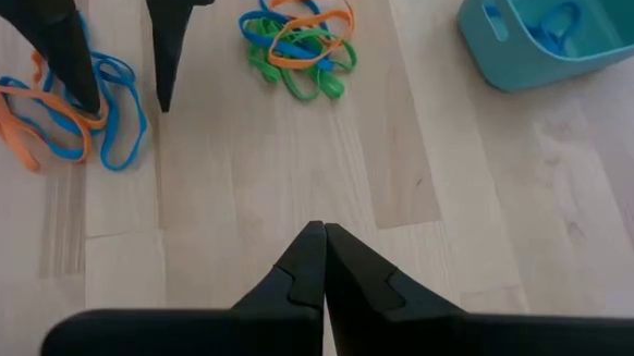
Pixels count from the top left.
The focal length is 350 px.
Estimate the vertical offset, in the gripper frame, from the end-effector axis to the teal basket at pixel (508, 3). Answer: 80 millimeters up
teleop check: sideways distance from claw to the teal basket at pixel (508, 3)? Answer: 128 millimeters right
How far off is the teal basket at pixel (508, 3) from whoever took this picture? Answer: about 226 millimeters
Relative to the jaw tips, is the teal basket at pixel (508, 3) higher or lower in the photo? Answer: higher
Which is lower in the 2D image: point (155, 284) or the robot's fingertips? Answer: point (155, 284)
